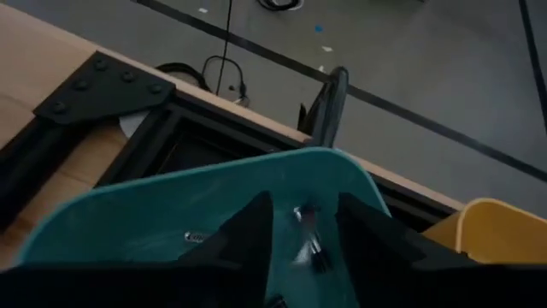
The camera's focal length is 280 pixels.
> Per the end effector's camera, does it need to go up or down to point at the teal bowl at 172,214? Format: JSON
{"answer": "down"}
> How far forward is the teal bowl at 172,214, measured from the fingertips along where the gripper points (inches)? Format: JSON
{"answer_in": 1.4}
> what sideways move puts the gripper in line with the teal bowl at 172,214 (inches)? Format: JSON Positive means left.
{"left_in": 2.6}
